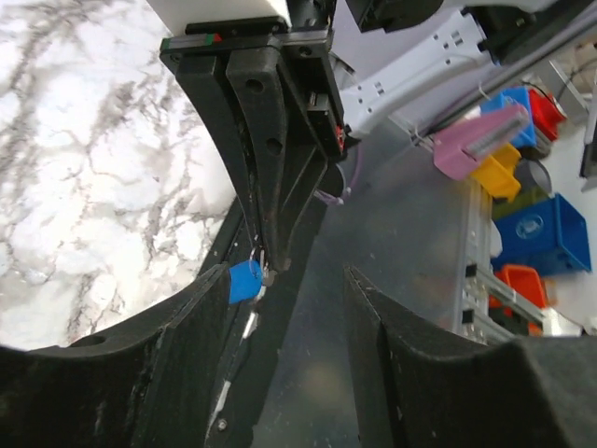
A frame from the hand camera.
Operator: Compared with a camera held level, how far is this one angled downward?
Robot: About 53 deg.
